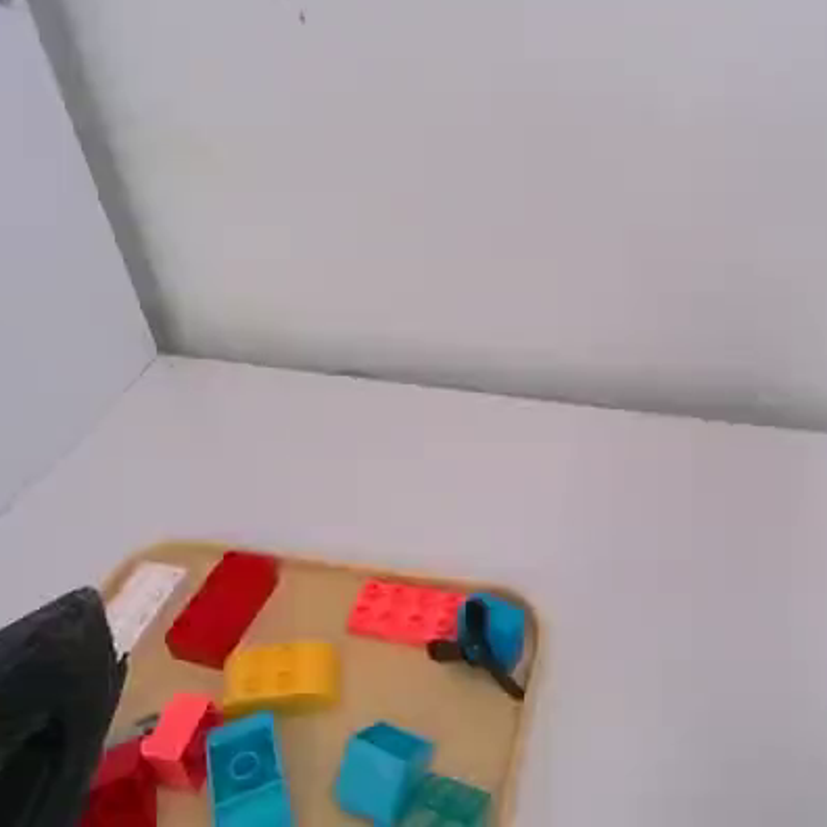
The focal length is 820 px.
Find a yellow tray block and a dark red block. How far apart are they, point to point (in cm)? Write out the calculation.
Yellow tray block: pixel (282, 675), depth ≈ 42.0 cm
Dark red block: pixel (224, 608), depth ≈ 46.0 cm
Gap in the image plane ≈ 4.9 cm
Depth gap = 46.0 - 42.0 = 4.0 cm
Total distance = sqrt(gap in the image plane^2 + depth gap^2) = sqrt(4.9^2 + 4.0^2) = 6.3 cm
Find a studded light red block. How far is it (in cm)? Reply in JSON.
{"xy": [406, 612], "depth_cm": 45.9}
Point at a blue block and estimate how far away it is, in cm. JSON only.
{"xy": [381, 773], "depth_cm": 36.6}
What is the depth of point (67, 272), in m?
0.609
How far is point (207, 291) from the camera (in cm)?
70.1
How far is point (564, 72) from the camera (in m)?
0.519
